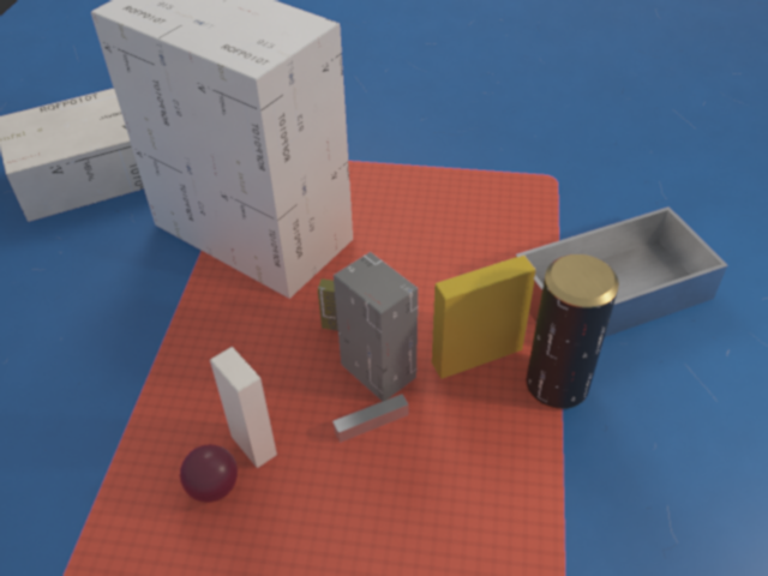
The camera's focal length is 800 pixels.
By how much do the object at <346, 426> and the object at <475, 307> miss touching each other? 0.042 metres
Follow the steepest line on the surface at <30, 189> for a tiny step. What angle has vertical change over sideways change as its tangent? 90°
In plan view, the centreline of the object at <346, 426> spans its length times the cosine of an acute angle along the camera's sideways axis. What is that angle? 25°
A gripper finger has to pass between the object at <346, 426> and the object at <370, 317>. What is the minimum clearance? 0.008 metres
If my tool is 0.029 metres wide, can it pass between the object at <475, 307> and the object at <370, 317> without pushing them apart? no
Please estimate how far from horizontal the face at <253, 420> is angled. 90°
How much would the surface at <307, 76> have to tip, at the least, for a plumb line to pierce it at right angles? 90°
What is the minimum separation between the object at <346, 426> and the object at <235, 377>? 0.050 metres
